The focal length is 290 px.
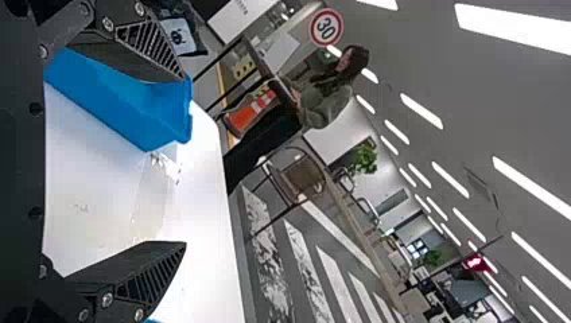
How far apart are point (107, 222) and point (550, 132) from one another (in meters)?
3.547

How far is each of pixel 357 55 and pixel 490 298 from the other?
18.254 feet

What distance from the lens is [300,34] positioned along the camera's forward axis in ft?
16.654

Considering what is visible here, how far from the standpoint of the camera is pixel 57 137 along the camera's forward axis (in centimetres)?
35.7

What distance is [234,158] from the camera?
82.35 inches

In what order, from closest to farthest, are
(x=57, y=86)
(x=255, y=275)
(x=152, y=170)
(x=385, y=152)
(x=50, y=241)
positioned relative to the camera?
(x=50, y=241) < (x=57, y=86) < (x=152, y=170) < (x=255, y=275) < (x=385, y=152)

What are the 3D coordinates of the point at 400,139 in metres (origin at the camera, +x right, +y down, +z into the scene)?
(2.239, -0.426, 5.886)

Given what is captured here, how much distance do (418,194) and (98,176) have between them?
626.2 cm

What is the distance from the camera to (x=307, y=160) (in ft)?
9.155

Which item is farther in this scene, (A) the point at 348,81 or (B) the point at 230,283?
(A) the point at 348,81

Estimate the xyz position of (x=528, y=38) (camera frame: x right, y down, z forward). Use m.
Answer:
(1.749, -0.895, 2.122)

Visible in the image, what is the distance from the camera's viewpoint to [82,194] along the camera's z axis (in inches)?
13.22

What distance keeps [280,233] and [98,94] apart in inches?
103.78

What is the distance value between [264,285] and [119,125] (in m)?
1.846

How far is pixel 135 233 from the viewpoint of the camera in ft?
1.200

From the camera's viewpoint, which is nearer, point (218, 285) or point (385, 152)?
point (218, 285)

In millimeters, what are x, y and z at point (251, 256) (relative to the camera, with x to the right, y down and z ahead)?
(-283, 708, 2150)

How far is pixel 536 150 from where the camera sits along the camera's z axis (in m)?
2.995

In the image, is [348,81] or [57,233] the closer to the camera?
[57,233]

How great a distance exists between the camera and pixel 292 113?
204.5 cm

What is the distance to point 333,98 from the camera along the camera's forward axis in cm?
206.3

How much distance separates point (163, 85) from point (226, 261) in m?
0.426

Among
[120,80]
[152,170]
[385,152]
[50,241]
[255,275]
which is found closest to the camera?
[50,241]
